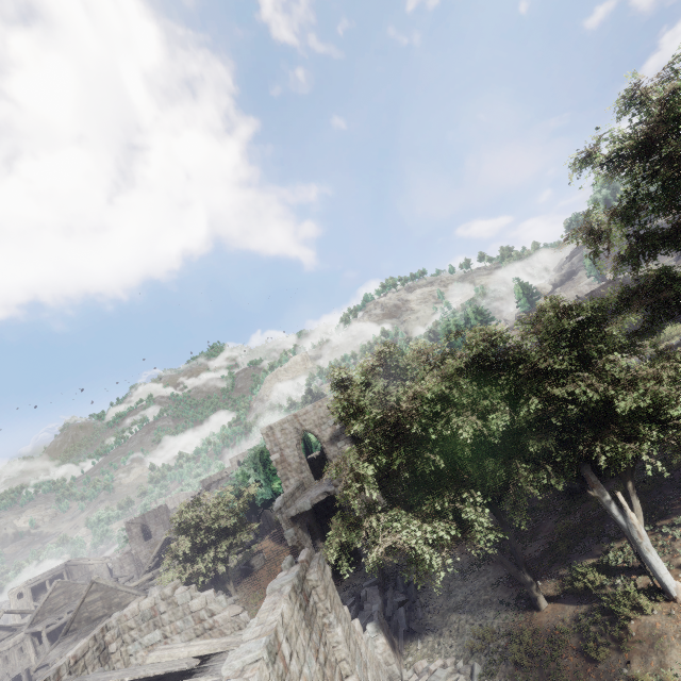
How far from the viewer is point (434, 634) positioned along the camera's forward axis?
1377 centimetres

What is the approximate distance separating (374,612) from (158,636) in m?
8.67

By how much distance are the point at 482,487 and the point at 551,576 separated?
633 centimetres

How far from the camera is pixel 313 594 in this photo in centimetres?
926

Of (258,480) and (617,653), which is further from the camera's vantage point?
(258,480)

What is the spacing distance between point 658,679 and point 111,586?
3519 centimetres

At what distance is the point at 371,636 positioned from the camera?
12625 millimetres

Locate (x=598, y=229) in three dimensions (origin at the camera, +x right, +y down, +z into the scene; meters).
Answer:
(8.53, -3.68, 11.26)

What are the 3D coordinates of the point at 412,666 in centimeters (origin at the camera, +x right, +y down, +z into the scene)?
(268, 1219, 1273)

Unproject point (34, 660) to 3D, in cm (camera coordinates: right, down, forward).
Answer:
(-3066, 3205, 3412)

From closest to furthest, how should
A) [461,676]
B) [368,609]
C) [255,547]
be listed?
[461,676] < [368,609] < [255,547]

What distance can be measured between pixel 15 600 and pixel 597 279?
368 ft

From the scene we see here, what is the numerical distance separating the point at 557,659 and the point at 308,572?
7.61m

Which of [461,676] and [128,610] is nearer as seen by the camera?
[461,676]

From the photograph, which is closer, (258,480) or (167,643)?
(167,643)

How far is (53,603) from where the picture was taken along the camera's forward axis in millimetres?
39812

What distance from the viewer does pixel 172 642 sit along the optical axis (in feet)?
44.7

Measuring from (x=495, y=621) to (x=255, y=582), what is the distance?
60.8 ft

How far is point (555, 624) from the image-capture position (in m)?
10.8

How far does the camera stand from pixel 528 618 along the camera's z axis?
11.7 meters

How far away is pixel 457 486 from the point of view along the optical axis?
1084 cm

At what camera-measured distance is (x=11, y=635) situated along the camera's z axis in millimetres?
40219

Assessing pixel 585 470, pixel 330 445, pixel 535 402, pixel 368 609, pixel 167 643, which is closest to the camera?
pixel 535 402
